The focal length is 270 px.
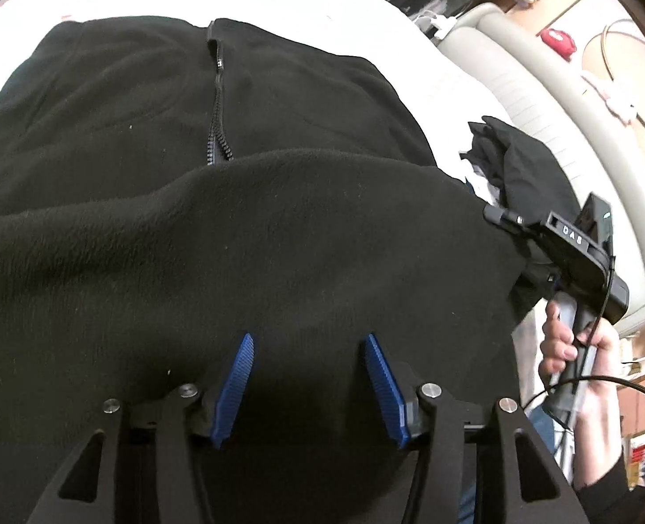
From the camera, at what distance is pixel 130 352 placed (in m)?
0.080

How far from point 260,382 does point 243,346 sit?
18 mm

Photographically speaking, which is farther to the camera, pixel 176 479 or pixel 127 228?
pixel 127 228

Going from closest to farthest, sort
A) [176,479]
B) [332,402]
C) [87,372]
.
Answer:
1. [176,479]
2. [87,372]
3. [332,402]

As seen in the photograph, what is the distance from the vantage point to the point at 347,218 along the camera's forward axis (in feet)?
0.451

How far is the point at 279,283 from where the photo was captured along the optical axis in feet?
0.377

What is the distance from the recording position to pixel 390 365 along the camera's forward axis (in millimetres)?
87

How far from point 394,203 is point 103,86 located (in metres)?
0.215

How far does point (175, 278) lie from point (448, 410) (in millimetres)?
105

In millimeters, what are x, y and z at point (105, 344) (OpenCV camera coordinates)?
(-81, 31, 76)

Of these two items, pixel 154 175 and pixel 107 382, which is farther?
pixel 154 175

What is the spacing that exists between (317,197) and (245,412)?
102mm

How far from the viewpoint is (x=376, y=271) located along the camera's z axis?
135 mm

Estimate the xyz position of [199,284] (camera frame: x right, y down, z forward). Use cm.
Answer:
(-4.9, 0.9, 10.2)

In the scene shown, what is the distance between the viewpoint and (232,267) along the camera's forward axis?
10.9 cm

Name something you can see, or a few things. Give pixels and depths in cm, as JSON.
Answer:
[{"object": "black fleece jacket", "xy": [270, 240], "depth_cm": 11.9}]

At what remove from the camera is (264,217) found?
119mm

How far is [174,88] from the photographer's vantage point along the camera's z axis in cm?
14.3
